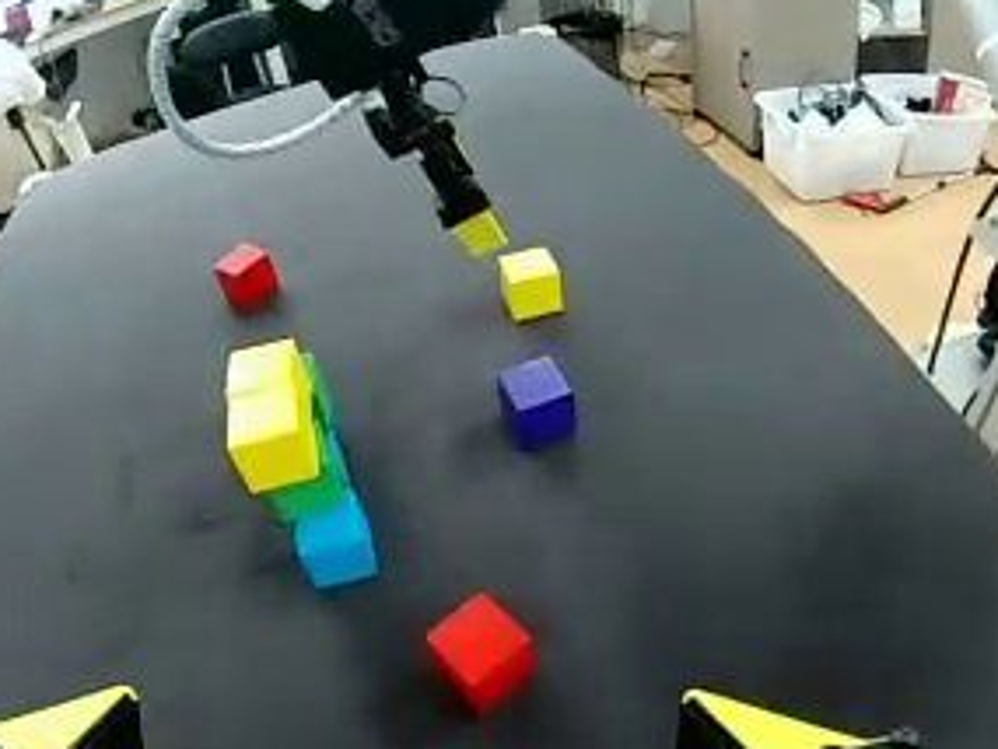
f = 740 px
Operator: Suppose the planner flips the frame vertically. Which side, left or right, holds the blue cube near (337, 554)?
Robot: left
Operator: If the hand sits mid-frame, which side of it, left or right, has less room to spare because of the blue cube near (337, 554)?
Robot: left
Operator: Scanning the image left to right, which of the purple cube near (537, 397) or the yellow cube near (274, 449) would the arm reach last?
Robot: the purple cube
